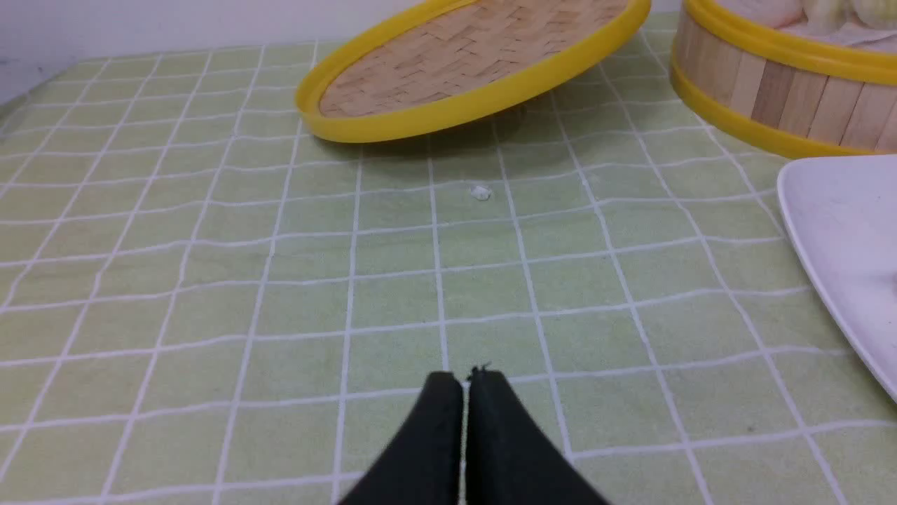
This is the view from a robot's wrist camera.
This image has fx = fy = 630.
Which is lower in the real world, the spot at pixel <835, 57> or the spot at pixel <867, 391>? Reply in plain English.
The spot at pixel <867, 391> is lower.
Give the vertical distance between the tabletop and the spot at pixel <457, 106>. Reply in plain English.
Its height is 6.0 centimeters.
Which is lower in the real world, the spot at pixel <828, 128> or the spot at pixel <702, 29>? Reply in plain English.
It's the spot at pixel <828, 128>.
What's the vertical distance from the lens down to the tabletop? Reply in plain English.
The camera is at 23.5 centimeters.
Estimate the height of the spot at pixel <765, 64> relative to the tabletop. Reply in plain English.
Its height is 5.4 centimeters.
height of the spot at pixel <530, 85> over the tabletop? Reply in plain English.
Its height is 6.7 centimeters.
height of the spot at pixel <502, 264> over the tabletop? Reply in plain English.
Its height is 0.0 centimeters.
